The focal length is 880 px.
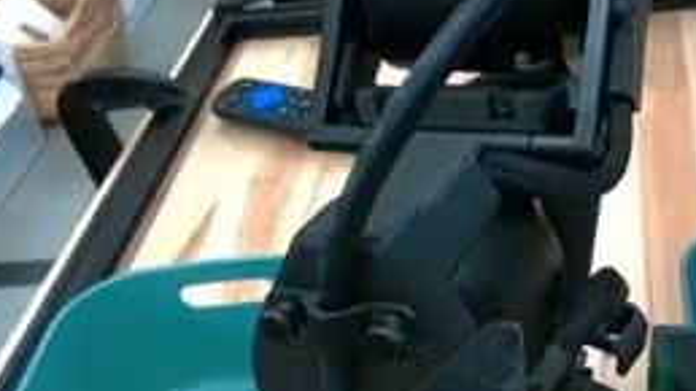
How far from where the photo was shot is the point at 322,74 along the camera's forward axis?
242 millimetres

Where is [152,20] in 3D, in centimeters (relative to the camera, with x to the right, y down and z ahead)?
(-54.5, -50.4, 267.1)

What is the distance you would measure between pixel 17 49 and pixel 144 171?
1816 millimetres

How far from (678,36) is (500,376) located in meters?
0.597

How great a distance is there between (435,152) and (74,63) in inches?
89.43

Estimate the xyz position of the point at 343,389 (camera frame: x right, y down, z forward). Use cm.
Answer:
(0.0, 4.5, 20.4)

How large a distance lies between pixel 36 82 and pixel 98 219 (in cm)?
185.3

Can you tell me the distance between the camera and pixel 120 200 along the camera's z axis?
614 mm

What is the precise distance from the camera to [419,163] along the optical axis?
226 mm

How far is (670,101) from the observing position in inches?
22.35

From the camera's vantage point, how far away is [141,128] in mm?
664

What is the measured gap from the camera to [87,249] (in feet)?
1.909

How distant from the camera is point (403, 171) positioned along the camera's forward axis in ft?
0.736

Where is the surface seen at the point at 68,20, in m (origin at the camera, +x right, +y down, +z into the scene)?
(-0.680, -0.437, 2.352)

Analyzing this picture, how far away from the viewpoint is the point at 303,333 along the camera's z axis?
20.0 cm

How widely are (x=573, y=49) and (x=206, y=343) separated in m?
0.295

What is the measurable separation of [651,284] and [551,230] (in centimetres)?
23.9

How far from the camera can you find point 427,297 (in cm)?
20.2
